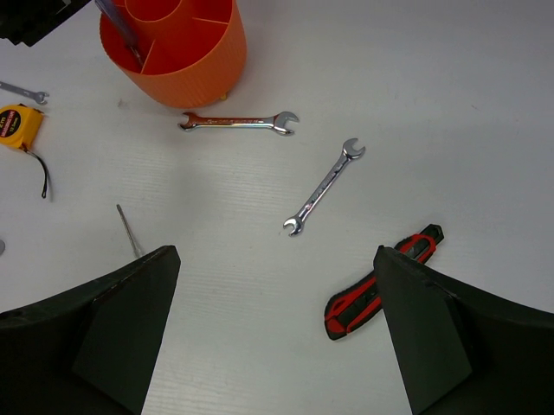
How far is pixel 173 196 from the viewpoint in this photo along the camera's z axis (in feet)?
1.35

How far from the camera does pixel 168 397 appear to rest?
36.5cm

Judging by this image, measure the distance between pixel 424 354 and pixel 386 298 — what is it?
3.5 cm

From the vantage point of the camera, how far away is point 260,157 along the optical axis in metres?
0.41

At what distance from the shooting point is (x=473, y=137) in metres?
0.38

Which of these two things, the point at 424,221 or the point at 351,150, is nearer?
the point at 424,221

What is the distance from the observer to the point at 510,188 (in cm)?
36.2

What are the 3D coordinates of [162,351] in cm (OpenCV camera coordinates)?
(-12.4, 16.1, 37.5)

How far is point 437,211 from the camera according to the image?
367 millimetres

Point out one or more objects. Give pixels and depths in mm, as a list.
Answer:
- table (485, 104): 384 mm
- wrench (239, 122): 417 mm
- tape measure (17, 125): 439 mm
- utility knife (357, 301): 344 mm

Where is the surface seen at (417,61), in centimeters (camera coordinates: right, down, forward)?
(17.2, -17.3, 40.5)

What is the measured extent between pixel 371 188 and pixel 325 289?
0.12 m

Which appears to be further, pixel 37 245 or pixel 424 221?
pixel 37 245

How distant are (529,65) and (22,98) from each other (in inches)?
25.61

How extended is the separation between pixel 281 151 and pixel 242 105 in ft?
0.26

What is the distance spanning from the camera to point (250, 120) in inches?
16.35

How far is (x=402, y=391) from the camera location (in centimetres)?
33.6
